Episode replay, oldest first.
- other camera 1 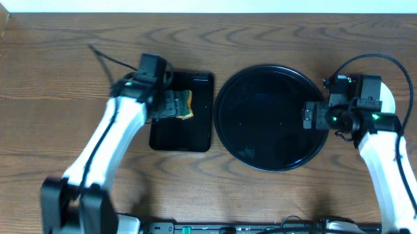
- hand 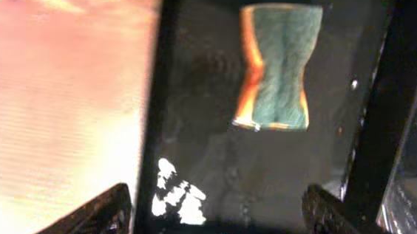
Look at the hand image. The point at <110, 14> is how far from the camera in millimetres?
183
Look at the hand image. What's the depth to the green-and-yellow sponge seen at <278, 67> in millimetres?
164
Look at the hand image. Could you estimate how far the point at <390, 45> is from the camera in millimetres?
184
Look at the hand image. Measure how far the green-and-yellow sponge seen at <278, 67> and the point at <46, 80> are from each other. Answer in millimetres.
177
